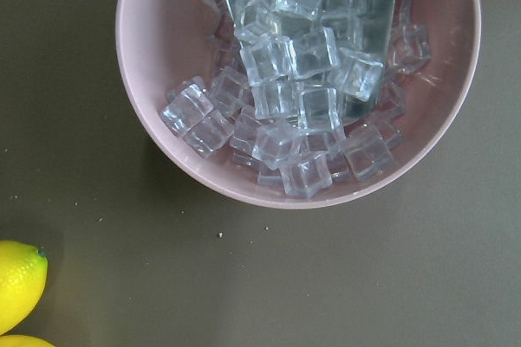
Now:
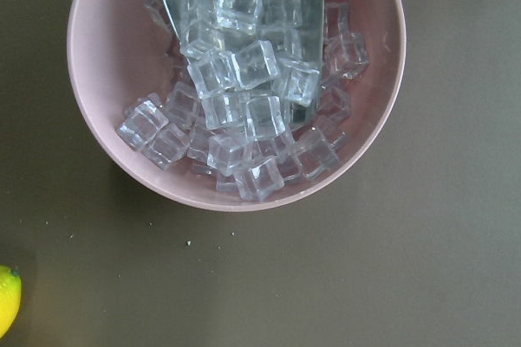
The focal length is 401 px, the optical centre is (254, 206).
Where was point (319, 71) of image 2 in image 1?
[383, 64]
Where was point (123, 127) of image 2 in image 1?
[166, 111]
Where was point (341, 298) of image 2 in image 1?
[375, 303]
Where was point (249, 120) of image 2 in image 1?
[301, 112]
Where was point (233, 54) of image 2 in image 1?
[291, 41]
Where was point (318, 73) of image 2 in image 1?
[382, 66]
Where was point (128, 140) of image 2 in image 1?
[170, 125]
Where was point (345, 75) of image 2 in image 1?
[402, 70]
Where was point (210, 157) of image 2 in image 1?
[255, 148]
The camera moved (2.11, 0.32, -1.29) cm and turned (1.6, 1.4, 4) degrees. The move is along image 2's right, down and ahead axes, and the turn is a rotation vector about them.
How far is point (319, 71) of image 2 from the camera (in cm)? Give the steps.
Same point in image 1: (383, 64)
Lens distortion: small
Without the rotation = (383, 64) rotated by (-1.6, -1.4, -4) degrees = (361, 69)
Disparity in x = 361 - 319 = 42 px
Pixels from centre = 361 - 254 = 107 px
Depth = (focal length · move right - pixels from centre · move ahead) / disparity = (401 · 2.11 - 107 · (-1.29)) / 42 = (846.11 - (-138.03)) / 42 = 984.14 / 42 = 23.4 cm
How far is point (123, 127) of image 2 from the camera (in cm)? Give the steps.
Same point in image 1: (166, 111)
Lens distortion: small
Without the rotation = (166, 111) rotated by (-1.6, -1.4, -4) degrees = (150, 129)
Disparity in x = 150 - 123 = 27 px
Pixels from centre = 150 - 254 = -104 px
Depth = (focal length · move right - pixels from centre · move ahead) / disparity = (401 · 2.11 - (-104) · (-1.29)) / 27 = (846.11 - 134.16) / 27 = 711.95 / 27 = 26.4 cm
